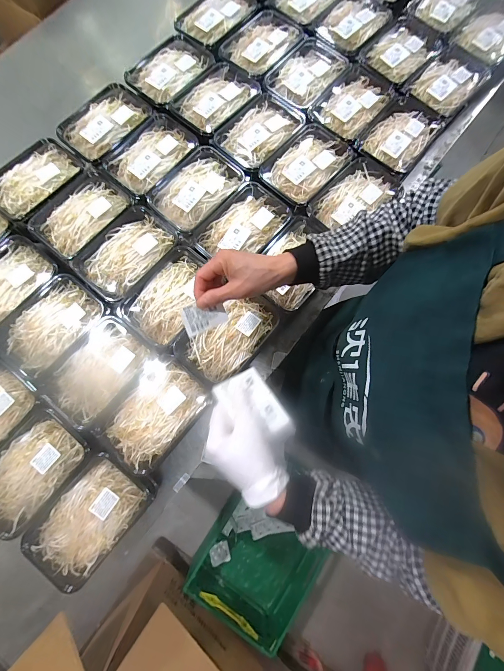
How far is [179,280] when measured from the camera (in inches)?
20.91

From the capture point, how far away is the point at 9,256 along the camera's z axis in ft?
1.803

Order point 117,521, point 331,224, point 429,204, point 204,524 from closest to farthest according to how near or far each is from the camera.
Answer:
point 429,204, point 117,521, point 331,224, point 204,524

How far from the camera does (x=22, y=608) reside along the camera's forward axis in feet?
4.123

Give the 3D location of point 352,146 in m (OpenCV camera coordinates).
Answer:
(0.210, -0.396, 0.595)

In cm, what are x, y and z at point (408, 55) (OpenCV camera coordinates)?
(35.5, -63.6, 64.4)

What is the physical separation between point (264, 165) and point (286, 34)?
1.248ft

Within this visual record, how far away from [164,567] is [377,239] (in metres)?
1.338

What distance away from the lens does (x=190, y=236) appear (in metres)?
0.554

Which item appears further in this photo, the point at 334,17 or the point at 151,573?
the point at 151,573

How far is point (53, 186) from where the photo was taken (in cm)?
58.3

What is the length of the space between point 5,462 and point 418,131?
0.999 metres

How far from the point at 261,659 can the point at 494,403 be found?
1470mm

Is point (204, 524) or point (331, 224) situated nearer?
point (331, 224)

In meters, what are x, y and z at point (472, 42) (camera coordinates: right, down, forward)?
(0.507, -0.674, 0.653)

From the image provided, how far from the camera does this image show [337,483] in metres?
0.339

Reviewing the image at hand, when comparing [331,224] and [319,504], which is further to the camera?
[331,224]

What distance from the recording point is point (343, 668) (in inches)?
47.64

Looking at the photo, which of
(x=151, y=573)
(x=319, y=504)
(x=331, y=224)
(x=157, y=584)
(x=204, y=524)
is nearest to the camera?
(x=319, y=504)

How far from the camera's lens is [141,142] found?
1.990 feet

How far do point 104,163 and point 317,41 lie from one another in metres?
0.578

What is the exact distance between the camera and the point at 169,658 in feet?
2.416

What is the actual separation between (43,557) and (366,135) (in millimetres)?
980
